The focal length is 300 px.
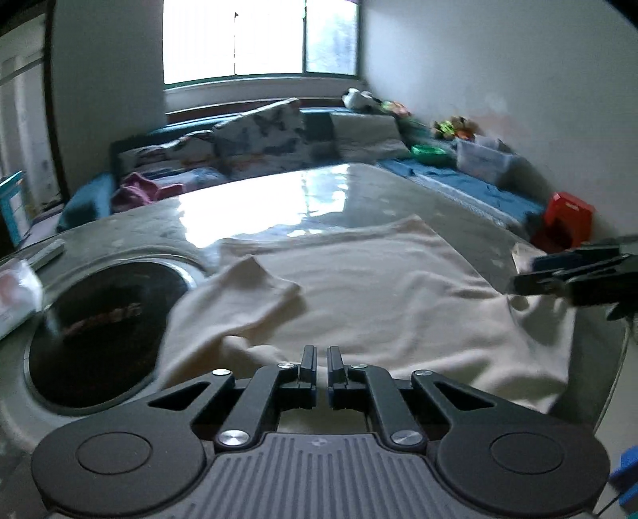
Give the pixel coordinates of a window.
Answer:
(258, 40)

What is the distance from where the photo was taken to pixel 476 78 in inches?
62.60

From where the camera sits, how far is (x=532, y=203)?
1.434m

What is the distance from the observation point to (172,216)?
45.3 cm

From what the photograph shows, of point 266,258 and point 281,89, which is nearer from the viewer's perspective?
point 266,258

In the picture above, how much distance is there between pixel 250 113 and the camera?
159.9 cm

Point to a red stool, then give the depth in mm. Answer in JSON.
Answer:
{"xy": [566, 220], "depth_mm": 1231}

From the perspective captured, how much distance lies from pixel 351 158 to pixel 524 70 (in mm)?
1474

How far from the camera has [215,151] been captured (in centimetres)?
160.5

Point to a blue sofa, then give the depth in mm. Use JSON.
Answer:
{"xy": [458, 179], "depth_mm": 1663}

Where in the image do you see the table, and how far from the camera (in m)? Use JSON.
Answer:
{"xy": [279, 203], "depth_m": 0.486}

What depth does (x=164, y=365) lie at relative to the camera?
0.186 meters

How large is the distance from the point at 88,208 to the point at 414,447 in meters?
1.329

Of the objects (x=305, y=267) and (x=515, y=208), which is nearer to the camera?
(x=305, y=267)

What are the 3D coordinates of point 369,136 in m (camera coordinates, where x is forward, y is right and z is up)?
(2.014, 0.371, 1.093)

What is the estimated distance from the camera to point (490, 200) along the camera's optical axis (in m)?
1.422

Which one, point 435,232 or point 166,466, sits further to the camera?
point 435,232

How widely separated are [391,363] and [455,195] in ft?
5.080

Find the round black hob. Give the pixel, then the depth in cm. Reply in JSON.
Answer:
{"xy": [100, 331], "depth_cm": 24.2}

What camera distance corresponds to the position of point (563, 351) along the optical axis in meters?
0.212

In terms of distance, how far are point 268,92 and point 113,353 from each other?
2679mm

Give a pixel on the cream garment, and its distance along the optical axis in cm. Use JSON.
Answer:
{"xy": [371, 286], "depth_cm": 30.0}

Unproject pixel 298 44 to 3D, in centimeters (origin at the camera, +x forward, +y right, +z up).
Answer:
(216.1, -20.9, 228.1)
